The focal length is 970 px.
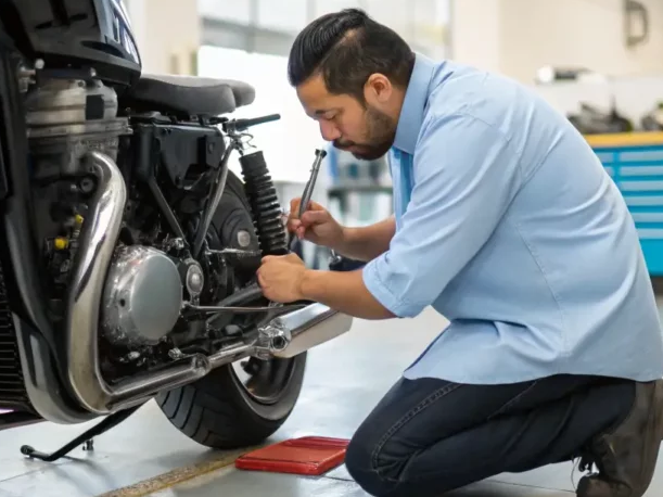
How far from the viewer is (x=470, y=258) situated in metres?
1.65

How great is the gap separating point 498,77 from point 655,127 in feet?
16.3

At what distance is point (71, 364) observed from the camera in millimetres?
1482

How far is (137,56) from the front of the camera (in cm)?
173

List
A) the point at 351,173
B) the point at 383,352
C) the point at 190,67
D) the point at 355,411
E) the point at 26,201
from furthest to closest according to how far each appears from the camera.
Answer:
the point at 351,173 → the point at 190,67 → the point at 383,352 → the point at 355,411 → the point at 26,201

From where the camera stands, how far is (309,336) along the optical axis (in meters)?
1.98

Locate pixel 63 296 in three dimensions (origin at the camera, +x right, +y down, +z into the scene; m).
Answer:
(-0.41, 0.07, 1.51)

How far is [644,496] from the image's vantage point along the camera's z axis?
1794 mm

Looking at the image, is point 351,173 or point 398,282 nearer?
point 398,282

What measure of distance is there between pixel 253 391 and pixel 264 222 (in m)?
0.41

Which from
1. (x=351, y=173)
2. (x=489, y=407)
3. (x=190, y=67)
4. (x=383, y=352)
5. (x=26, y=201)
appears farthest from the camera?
(x=351, y=173)

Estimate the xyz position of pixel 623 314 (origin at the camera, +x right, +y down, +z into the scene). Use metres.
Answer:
(0.51, 0.11, 1.69)

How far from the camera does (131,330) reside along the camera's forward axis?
60.6 inches

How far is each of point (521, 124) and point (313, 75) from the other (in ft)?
1.23

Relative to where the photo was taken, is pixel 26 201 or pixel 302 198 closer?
pixel 26 201

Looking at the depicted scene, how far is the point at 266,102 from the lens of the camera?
677 cm

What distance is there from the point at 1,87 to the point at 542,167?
90 cm

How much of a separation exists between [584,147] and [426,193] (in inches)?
14.4

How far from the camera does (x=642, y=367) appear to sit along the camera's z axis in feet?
5.61

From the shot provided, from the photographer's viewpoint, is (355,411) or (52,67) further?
(355,411)

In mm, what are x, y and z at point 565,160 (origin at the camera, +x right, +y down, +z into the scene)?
(417, -157, 1712)

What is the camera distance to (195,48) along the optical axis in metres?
5.75

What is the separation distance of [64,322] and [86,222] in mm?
156
